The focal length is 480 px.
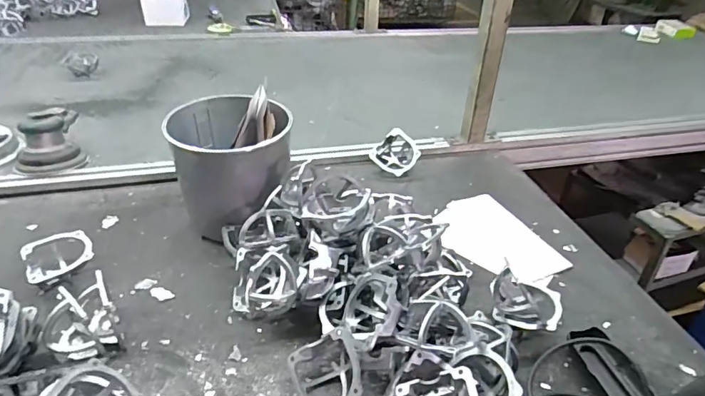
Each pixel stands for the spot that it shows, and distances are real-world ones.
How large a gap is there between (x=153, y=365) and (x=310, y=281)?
0.206 meters

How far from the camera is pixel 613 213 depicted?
149.9 centimetres

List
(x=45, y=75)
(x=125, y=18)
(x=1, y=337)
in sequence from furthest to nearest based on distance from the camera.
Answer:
(x=125, y=18), (x=45, y=75), (x=1, y=337)

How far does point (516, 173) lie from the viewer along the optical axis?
3.085 feet

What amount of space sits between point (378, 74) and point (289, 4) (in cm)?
141.9

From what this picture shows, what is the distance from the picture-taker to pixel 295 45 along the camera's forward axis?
1594 mm

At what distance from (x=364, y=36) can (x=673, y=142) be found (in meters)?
1.041

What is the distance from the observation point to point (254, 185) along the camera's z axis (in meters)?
0.698

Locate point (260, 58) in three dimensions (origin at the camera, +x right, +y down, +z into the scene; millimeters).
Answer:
(-282, -429, 1479)

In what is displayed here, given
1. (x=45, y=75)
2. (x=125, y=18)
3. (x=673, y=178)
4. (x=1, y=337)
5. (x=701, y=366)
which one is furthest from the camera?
(x=125, y=18)

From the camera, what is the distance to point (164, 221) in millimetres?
809

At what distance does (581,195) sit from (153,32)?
1.579 m

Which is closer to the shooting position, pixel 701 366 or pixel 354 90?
pixel 701 366

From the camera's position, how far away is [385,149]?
96.4cm

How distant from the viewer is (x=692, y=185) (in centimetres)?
143.7

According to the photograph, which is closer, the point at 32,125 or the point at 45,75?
the point at 32,125

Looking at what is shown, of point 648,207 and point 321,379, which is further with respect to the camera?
point 648,207

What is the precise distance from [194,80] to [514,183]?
914 mm

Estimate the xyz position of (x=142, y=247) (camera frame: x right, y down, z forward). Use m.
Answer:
(-0.320, 0.076, 0.751)

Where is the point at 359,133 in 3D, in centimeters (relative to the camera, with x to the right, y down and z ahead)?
(1.6, -14.6, 108.7)

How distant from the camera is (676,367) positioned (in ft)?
1.943

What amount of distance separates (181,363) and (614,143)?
112.8cm

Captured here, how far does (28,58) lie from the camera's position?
53.30 inches
